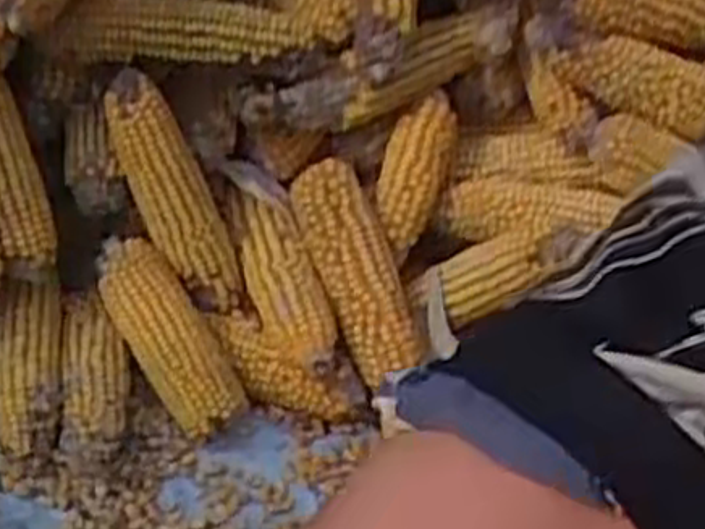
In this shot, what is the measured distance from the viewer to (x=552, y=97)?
0.877 metres

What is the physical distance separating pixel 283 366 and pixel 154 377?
88 mm

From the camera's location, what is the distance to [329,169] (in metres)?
0.817

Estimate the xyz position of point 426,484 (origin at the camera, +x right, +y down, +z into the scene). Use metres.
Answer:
(0.018, 0.054, 0.291)

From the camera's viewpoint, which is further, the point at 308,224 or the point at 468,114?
the point at 468,114

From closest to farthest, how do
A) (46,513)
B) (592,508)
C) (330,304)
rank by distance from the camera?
(592,508)
(46,513)
(330,304)

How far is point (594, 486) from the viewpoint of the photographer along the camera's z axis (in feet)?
0.927

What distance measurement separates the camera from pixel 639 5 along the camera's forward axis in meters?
0.827

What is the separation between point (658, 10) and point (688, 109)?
76 millimetres

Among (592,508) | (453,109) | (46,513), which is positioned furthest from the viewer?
(453,109)

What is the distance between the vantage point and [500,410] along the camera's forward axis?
0.296 meters

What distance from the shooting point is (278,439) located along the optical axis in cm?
81.1

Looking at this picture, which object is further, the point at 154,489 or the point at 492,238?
the point at 492,238

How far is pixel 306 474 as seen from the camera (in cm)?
79.5

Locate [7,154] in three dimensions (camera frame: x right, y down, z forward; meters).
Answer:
(-0.215, -0.070, 0.721)

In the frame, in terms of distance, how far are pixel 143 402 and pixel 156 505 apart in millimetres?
78

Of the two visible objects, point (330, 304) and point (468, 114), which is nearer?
point (330, 304)

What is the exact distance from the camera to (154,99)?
75.1cm

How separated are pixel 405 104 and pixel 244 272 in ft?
0.541

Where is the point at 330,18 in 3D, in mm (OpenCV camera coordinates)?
(-17, -166, 821)

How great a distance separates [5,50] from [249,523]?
0.334 metres

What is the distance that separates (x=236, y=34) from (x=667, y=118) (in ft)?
1.023

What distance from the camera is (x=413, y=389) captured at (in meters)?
0.314
